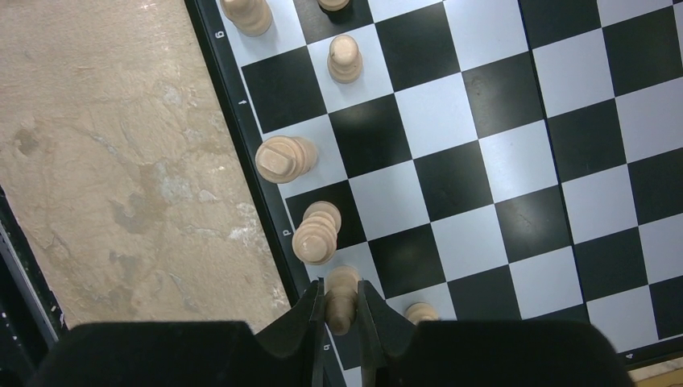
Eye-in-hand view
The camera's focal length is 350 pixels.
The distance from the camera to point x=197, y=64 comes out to 17.4 cm.
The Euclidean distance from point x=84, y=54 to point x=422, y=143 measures 17.4 cm.
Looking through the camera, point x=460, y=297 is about 17.5 cm away.
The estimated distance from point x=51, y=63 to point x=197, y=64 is 7.5 cm.
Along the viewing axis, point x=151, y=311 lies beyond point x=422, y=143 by 3.2 cm.
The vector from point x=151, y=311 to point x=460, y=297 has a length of 16.9 cm.
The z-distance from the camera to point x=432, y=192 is 16.7 cm.
